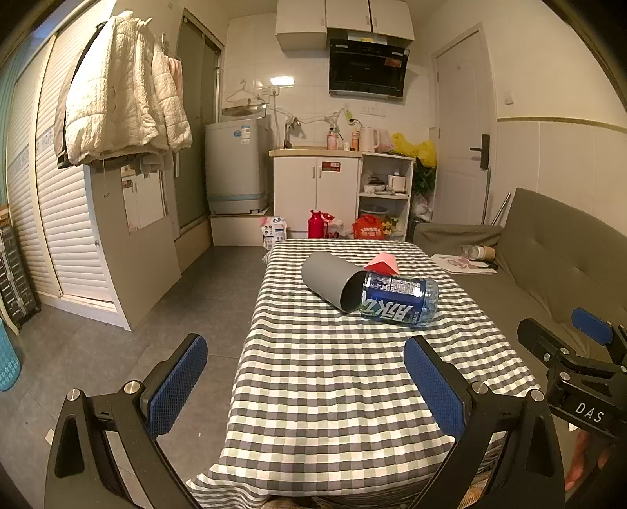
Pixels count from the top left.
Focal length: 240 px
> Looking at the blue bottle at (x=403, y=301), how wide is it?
roughly 2.6in
